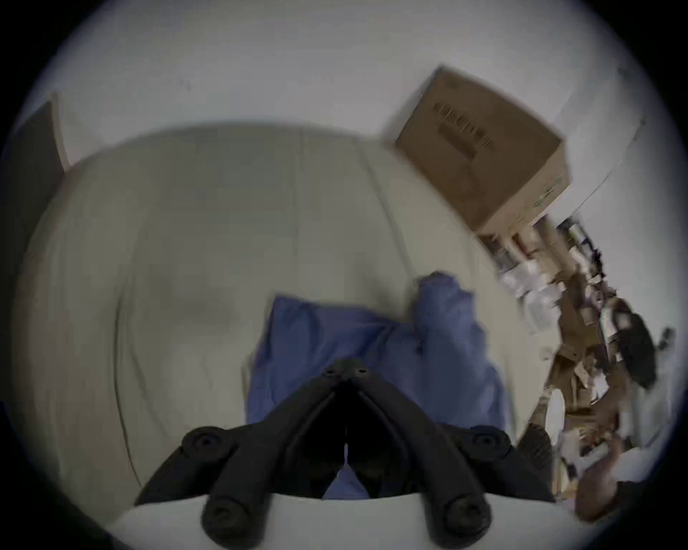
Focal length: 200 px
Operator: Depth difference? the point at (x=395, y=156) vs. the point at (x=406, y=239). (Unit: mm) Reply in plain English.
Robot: Estimated 219 millimetres.
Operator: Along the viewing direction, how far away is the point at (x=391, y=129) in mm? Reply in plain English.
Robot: Looks like 786 millimetres.
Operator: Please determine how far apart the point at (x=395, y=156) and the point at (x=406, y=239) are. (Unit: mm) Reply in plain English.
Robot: It comes to 411 millimetres.
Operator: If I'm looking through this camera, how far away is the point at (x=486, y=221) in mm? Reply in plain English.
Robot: It's 556 millimetres away.
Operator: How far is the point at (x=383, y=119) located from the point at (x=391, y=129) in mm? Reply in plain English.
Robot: roughly 73 millimetres
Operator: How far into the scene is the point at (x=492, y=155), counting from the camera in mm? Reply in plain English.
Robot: I'd estimate 468 millimetres.
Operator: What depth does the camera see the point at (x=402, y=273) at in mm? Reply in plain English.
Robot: Approximately 348 millimetres.
